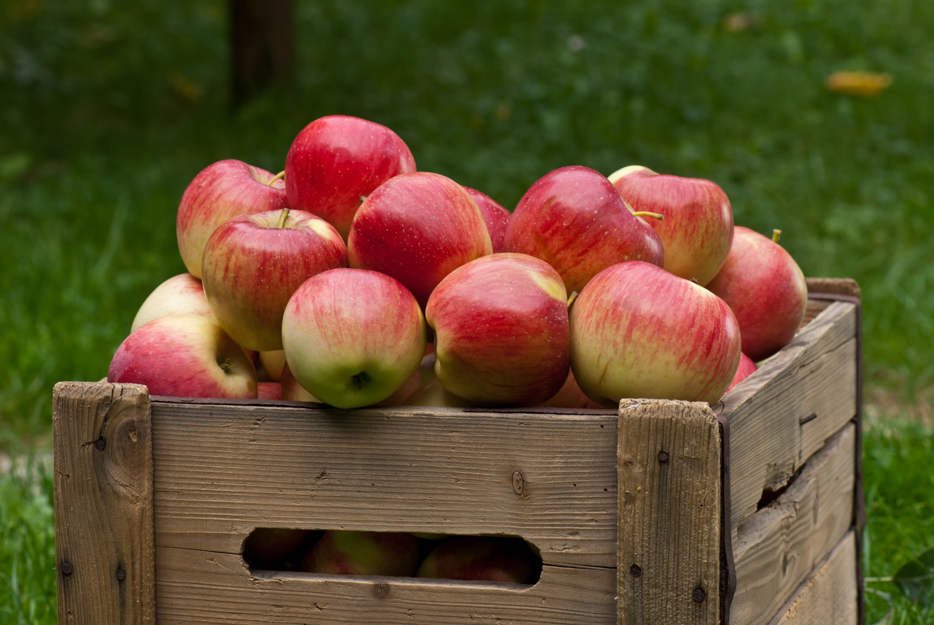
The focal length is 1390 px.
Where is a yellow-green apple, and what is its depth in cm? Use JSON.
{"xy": [651, 338], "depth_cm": 64.5}
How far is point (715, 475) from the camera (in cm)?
61.9
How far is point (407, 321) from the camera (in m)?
0.654
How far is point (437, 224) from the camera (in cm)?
68.7
